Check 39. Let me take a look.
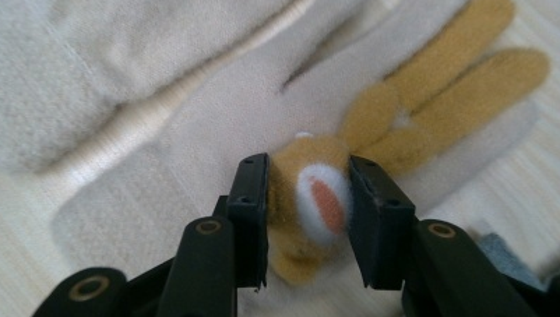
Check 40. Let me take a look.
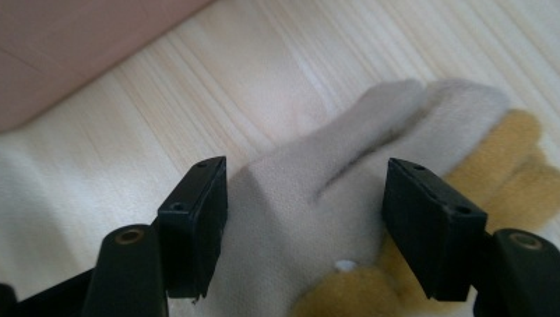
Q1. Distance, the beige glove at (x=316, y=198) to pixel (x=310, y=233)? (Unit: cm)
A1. 1.3cm

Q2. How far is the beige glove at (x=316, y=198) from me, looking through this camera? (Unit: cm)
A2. 11.2cm

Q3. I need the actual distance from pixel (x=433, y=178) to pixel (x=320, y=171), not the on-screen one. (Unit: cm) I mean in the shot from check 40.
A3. 4.1cm

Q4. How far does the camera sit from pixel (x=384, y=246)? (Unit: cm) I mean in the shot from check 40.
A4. 10.6cm

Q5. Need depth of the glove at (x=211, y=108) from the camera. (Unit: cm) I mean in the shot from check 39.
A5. 12.9cm

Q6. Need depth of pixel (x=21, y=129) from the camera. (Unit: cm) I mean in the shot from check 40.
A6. 13.2cm

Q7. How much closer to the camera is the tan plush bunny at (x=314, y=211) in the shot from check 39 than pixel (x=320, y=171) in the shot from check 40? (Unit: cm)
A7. 2.6cm

